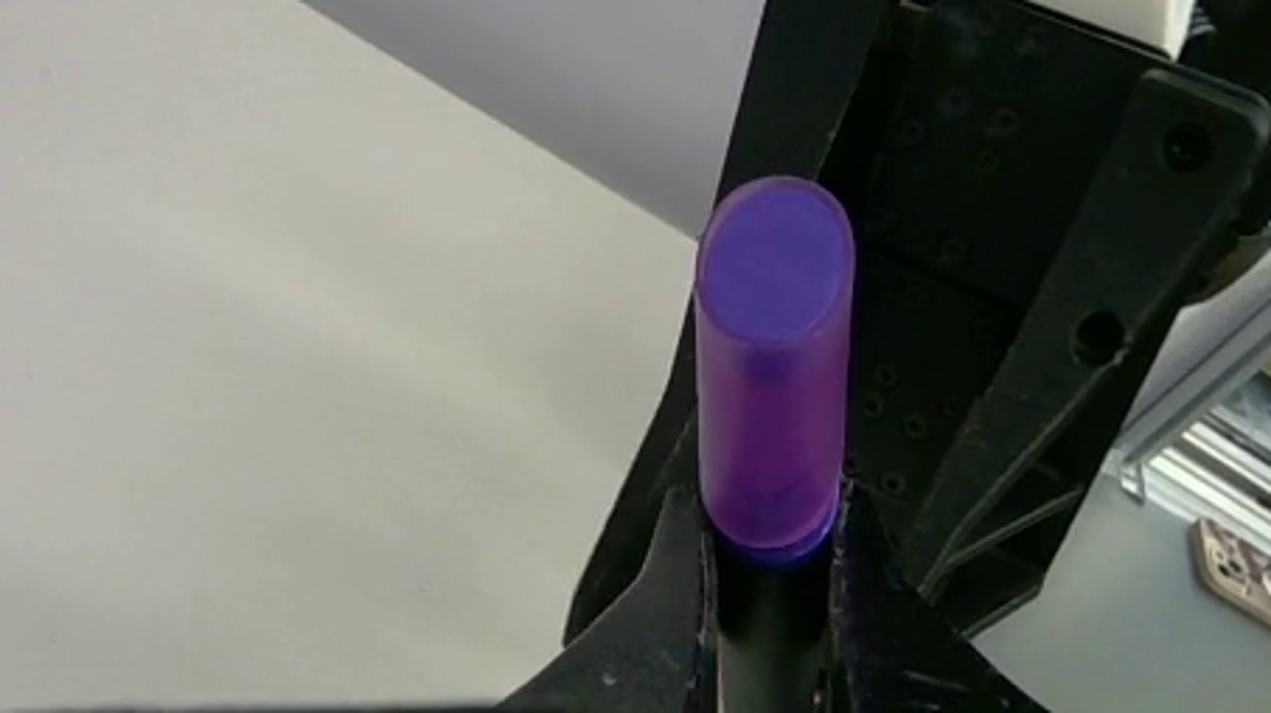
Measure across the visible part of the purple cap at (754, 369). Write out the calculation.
Real size ≈ 1.5 cm
Endpoints: (700, 369), (845, 369)
Size in the image = 845 − 700 = 145 px
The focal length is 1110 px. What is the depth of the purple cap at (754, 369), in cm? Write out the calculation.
Depth = focal length × real size ÷ size in the image = 1110 × 1.5 ÷ 145 = 11.5 cm
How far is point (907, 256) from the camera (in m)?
0.206
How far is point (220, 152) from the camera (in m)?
0.581
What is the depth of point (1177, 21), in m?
0.190
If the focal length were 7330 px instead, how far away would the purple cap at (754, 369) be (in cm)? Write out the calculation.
Depth = focal length × real size ÷ size in the image = 7330 × 1.5 ÷ 145 = 75.8 cm
